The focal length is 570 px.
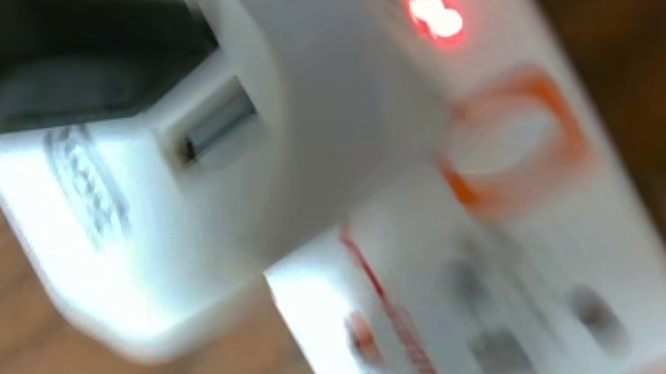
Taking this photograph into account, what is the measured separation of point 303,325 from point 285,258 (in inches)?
1.52

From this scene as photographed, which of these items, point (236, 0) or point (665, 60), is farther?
point (665, 60)

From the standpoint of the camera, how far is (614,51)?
3.92 inches

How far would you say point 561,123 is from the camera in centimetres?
8.9

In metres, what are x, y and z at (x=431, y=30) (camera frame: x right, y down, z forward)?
(0.015, -0.024, 0.089)

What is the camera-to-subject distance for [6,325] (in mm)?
183

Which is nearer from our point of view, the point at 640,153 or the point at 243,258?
the point at 243,258

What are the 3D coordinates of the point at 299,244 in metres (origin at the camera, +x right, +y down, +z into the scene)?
(-0.004, 0.008, 0.073)

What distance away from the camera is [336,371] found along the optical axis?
0.108m

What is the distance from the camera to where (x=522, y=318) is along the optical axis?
9.1 centimetres

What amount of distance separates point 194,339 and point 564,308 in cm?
10.0

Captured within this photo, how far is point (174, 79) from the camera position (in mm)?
66

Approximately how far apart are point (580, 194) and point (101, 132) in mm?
70

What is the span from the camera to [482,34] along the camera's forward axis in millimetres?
89

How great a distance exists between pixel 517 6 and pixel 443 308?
0.050 metres

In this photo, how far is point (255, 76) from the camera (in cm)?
6.4

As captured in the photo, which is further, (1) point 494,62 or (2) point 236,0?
(1) point 494,62

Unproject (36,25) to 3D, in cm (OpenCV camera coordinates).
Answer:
(-2.5, -1.3, 4.9)

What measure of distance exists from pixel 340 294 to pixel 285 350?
4.4cm

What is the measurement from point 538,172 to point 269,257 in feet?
0.148

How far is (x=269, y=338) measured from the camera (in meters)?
0.141
